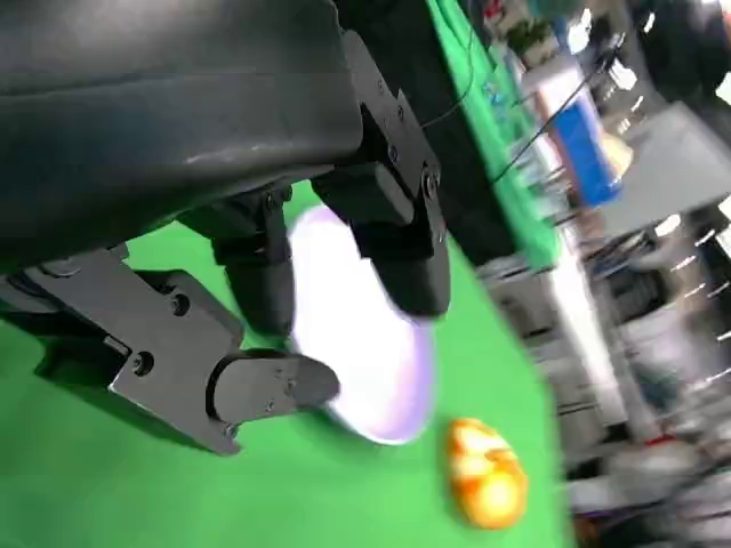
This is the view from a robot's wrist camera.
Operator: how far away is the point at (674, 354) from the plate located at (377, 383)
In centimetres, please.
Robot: It's about 346.6cm.
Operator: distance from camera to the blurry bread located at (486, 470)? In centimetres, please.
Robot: Somewhere near 42.0cm.
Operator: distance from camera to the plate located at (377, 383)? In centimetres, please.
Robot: 37.8cm or so.
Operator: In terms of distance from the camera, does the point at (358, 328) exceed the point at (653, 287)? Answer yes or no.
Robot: no
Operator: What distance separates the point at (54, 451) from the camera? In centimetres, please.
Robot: It's roughly 17.3cm from the lens.
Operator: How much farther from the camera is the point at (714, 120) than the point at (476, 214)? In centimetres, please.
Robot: The gap is 348.8cm.
